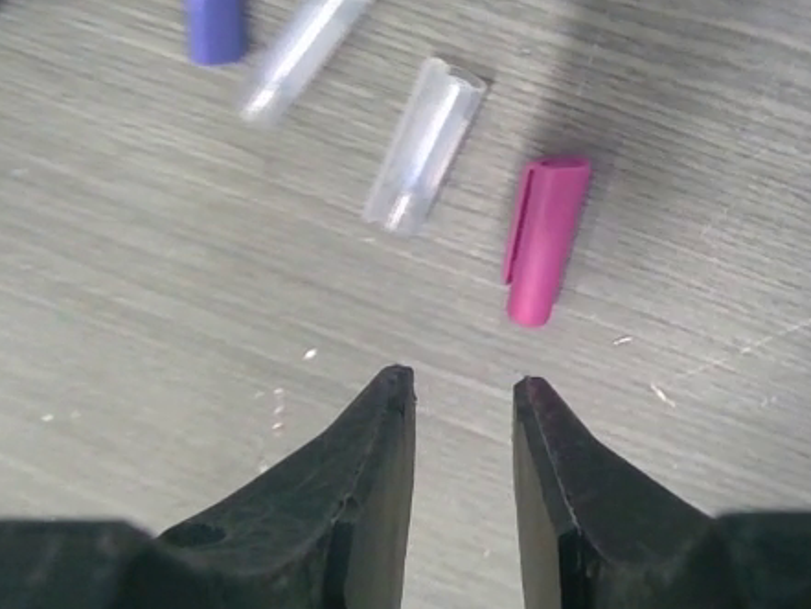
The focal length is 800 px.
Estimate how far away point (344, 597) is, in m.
0.072
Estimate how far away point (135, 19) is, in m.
0.186
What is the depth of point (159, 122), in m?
0.198
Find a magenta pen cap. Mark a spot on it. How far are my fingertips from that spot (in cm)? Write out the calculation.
Where the fingertips would meet: at (459, 393), depth ≈ 14.9 cm
Magenta pen cap: at (552, 186), depth ≈ 17.3 cm
Forward = object depth - fingertip depth = 17.3 - 14.9 = 2.4 cm
Right of the fingertips ≈ 2.0 cm
Down from the fingertips ≈ -4.2 cm
Straight-line distance = √(forward² + right² + down²) = √(2.4² + 2.0² + (-4.2)²) = 5.2 cm
